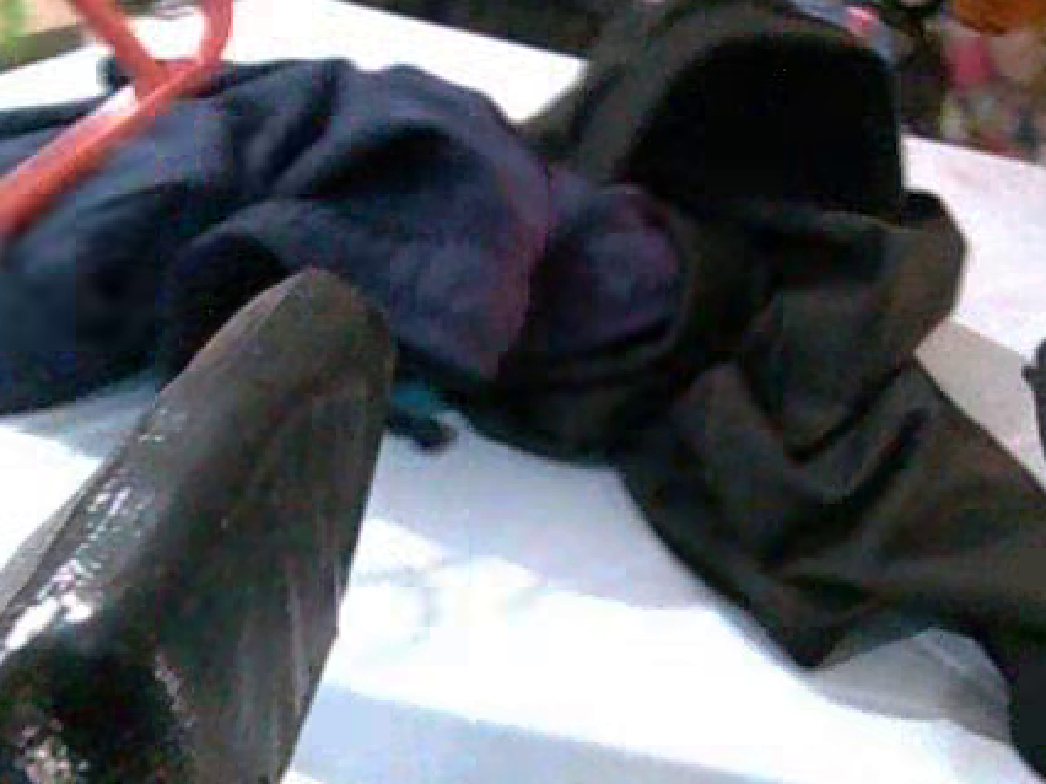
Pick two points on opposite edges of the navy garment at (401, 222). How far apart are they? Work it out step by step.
Real size: about 20.7 cm
Endpoints: (0, 245), (654, 208)
Apparent size = sqrt((654 - 0)^2 + (245 - 208)^2) = 655 px
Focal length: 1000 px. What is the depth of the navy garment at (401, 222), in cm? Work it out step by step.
Distance = focal length * real size / apparent size = 1000 * 20.7 / 655 = 31.6 cm
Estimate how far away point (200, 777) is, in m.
0.063
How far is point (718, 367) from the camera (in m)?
0.328
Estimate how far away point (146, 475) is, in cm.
6.4
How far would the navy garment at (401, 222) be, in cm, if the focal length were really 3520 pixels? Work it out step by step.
Distance = focal length * real size / apparent size = 3520 * 20.7 / 655 = 111.2 cm
